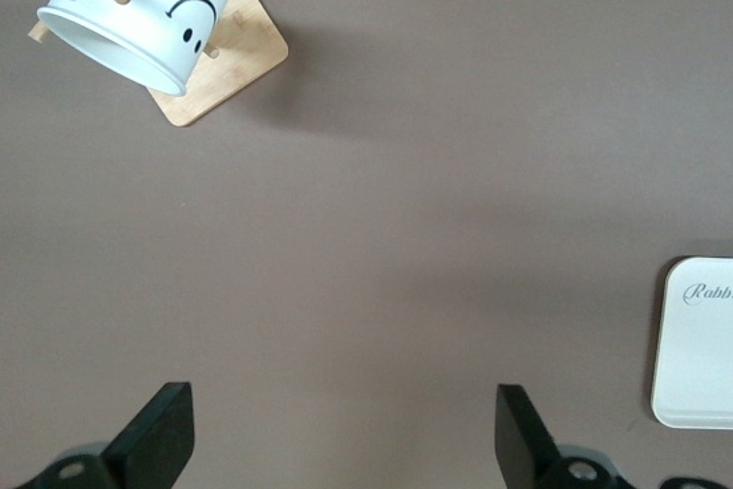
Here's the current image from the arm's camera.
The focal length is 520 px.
The separation between the fingertips and the cup measures 10 in.
